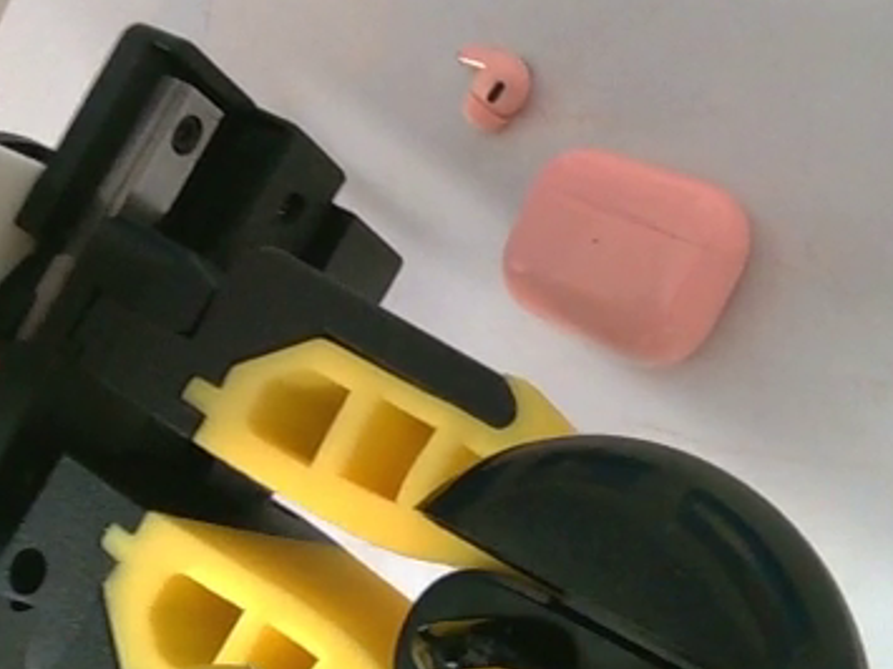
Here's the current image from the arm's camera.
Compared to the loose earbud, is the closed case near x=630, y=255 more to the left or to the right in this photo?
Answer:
right
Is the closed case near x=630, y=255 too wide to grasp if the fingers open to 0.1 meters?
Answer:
No
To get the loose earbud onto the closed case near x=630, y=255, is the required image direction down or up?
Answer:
down
